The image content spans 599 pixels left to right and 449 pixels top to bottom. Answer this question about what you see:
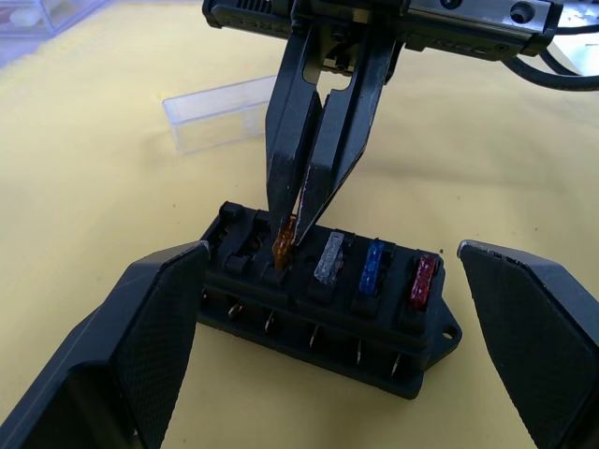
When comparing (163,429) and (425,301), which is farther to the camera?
(425,301)

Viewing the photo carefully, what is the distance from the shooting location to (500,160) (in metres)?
0.222

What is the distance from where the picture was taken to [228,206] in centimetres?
15.3

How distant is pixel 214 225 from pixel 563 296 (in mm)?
117

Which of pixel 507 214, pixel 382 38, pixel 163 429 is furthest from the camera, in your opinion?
pixel 507 214

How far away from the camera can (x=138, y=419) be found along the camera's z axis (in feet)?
0.204

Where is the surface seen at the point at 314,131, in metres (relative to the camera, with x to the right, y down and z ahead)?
(0.006, -0.029, 0.123)

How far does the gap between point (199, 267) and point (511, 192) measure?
0.598 feet

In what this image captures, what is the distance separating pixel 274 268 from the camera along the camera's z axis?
13.3cm

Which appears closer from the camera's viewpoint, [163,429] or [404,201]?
[163,429]

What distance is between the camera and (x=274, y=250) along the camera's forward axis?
5.19 inches

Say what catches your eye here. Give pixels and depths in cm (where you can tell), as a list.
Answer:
- fuse box [322,305]: 12.5 cm
- clear cover [220,112]

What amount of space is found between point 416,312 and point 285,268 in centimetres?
4.7

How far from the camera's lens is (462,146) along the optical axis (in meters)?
0.234

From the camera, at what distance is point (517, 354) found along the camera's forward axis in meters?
0.076

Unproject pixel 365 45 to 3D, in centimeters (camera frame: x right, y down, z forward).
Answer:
(2.2, -5.6, 11.8)

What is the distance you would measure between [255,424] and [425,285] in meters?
0.075

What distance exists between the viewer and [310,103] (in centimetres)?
11.9
